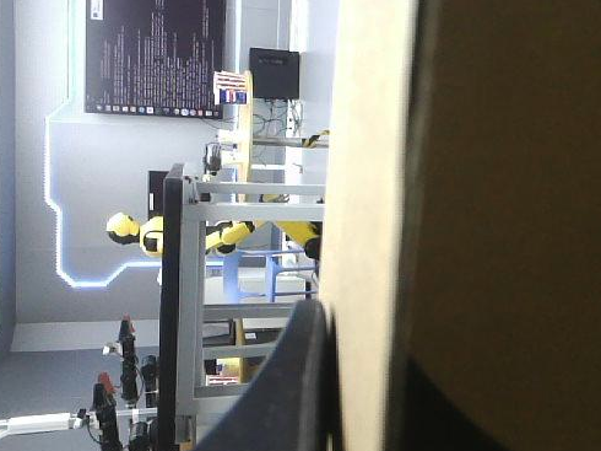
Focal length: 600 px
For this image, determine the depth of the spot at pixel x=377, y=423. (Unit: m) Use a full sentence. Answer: The distance between the lens and the spot at pixel x=377, y=423 is 0.075 m.
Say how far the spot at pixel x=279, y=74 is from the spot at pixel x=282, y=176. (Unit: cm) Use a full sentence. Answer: The real-world distance between the spot at pixel x=279, y=74 and the spot at pixel x=282, y=176 is approximately 115.3 cm.
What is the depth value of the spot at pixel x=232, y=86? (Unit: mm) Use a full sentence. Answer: The spot at pixel x=232, y=86 has a depth from the camera of 5159 mm.
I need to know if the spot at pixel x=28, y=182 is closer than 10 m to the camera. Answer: yes
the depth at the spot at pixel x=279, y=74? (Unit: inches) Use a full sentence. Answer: The distance between the lens and the spot at pixel x=279, y=74 is 248.9 in.
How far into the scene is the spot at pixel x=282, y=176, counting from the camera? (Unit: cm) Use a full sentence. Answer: The camera is separated from the spot at pixel x=282, y=176 by 599.8 cm.
